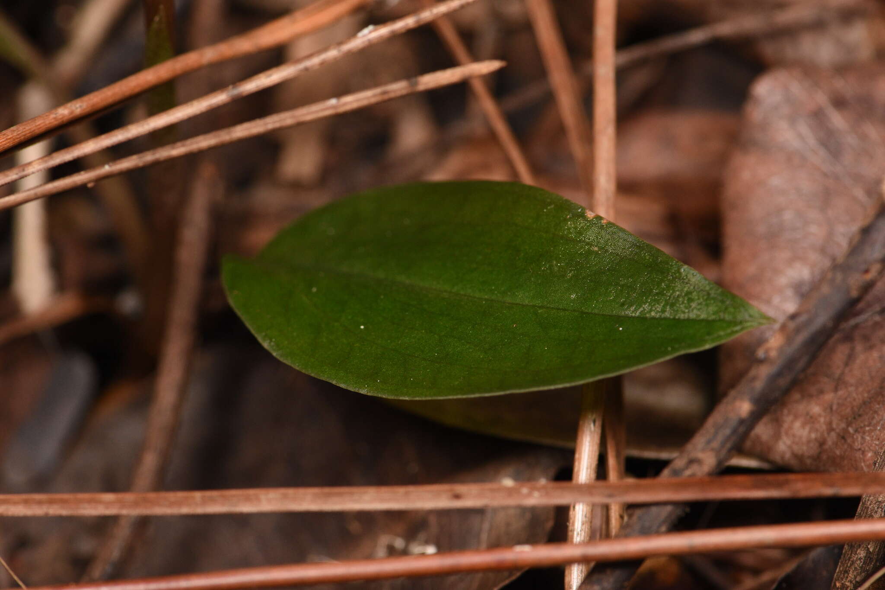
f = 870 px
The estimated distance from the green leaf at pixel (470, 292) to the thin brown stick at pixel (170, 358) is 40 millimetres.
